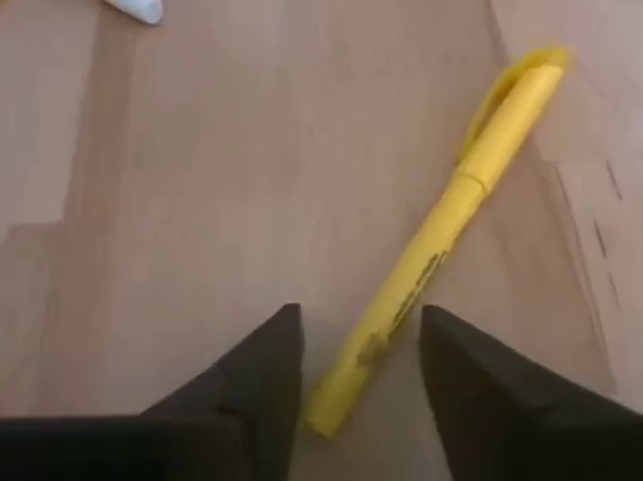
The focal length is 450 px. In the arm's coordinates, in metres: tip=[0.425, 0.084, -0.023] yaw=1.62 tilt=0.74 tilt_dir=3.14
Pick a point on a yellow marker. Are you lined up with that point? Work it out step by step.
Yellow marker: pixel (450, 226)
Where the gripper would land, going straight down: (364, 324)
Error right in the image ~ 0.018 m
Error up in the image ~ 0.019 m
Image right, in the arm's axes = (cos(yaw), sin(yaw)) = (cos(1.62), sin(1.62)) = (-0.049, 0.999)
Image up, in the arm's axes = (-sin(yaw), cos(yaw)) = (-0.999, -0.049)
Move = error right * image right + error up * image up = 0.018 * (-0.049, 0.999) + 0.019 * (-0.999, -0.049) = (-0.020, 0.017) m
Goal = tip + move = (0.425, 0.084) + (-0.020, 0.017) = (0.405, 0.101) m
Length of the move = sqrt((-0.020)**2 + 0.017**2) = 0.026 m
Lined up (within 0.02 m)? 0.026 >= 0.02, so no
